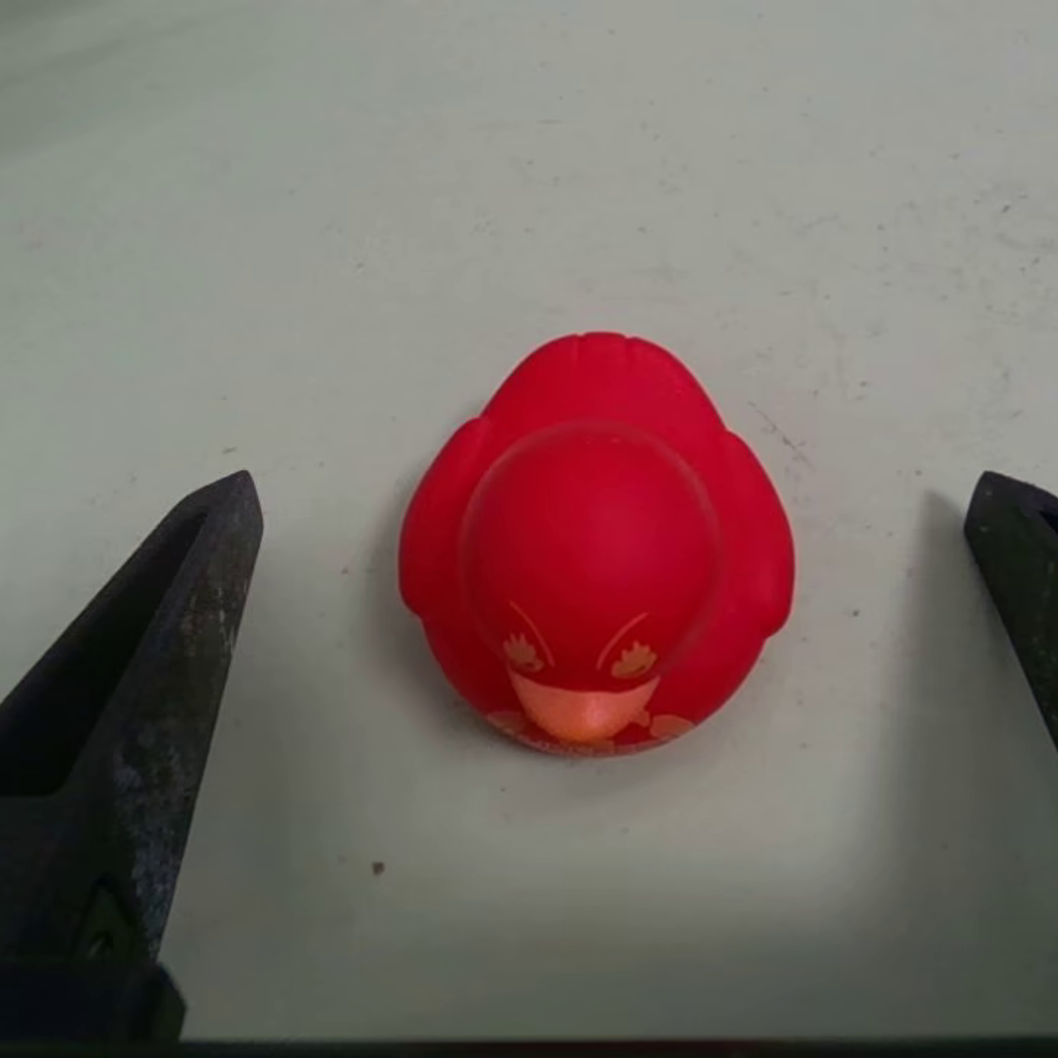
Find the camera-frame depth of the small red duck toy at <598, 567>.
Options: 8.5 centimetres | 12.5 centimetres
8.5 centimetres
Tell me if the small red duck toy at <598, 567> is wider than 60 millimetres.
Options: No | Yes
No
